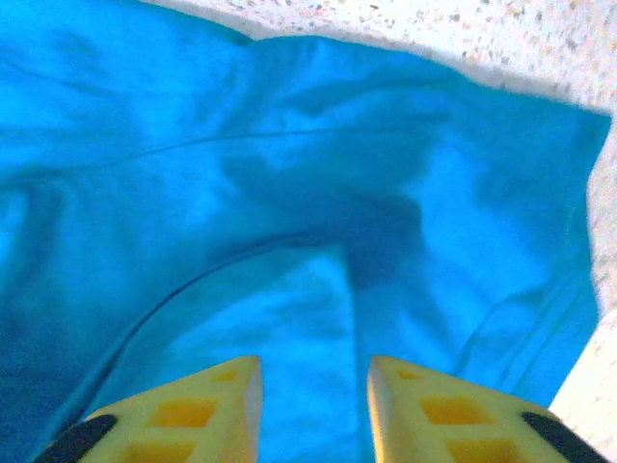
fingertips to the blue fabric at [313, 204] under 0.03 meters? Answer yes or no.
no

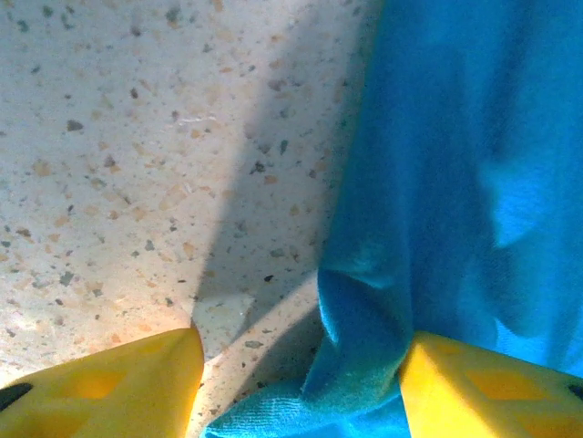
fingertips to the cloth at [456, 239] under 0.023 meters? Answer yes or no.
no

